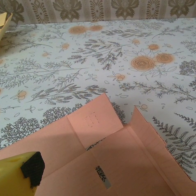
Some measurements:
In the wrist cam, what up/down offset separates the end effector's pointing axis from the pink sheet at (110,159)? (Unit: cm) No need to be exact. Tell me briefly.
Go 5 centimetres down.

Is the pink sheet at (110,159) on the gripper's right or left side? Tell me briefly.
Left, that's it.

